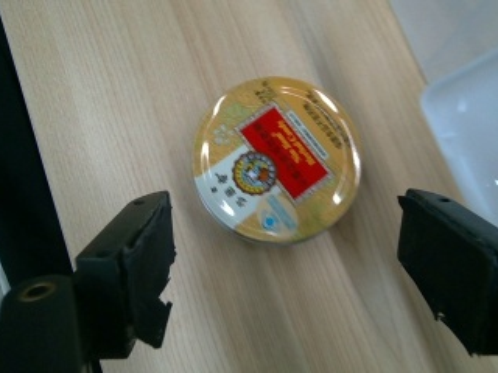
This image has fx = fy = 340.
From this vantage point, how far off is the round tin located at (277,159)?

Approx. 13.5 centimetres

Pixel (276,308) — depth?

Approx. 14.8 centimetres

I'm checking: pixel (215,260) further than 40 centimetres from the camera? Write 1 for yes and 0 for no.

0

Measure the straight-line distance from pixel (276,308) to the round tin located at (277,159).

Approx. 6.6 centimetres

